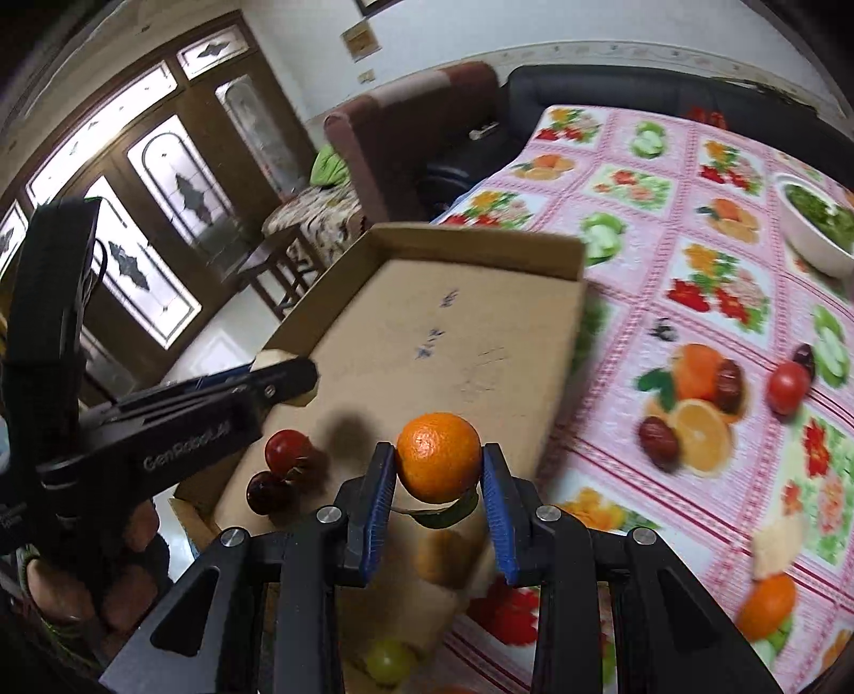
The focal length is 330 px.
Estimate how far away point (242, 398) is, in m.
0.094
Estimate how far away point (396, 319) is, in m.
0.256
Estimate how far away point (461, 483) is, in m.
0.107
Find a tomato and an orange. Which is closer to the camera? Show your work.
Tomato: pixel (286, 447), depth ≈ 17.6 cm
Orange: pixel (437, 447), depth ≈ 10.9 cm
Comparison: 10.9 < 17.6
Closer to the camera: orange
